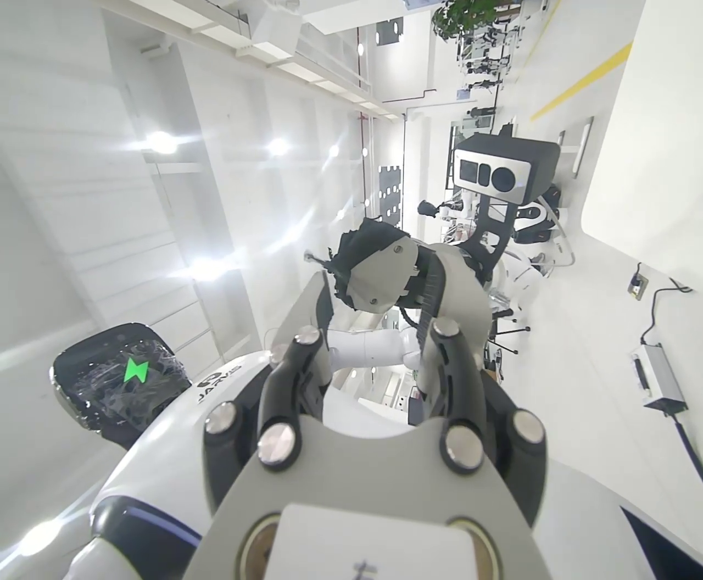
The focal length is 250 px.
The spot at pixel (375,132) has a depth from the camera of 801 cm.
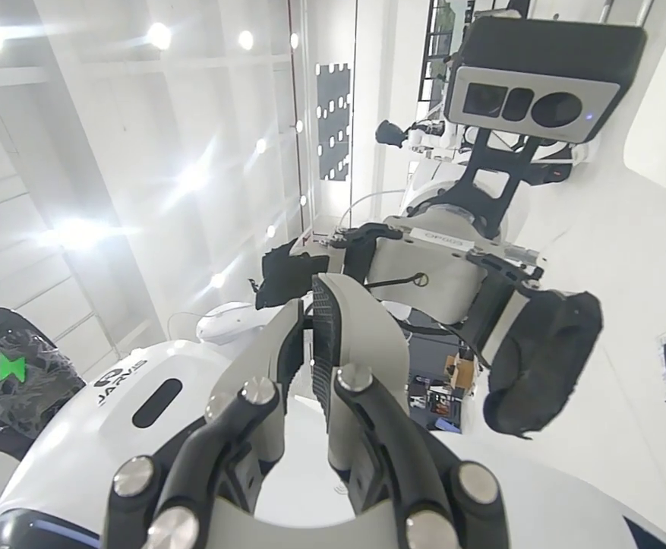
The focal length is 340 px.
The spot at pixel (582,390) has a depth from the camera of 195 cm.
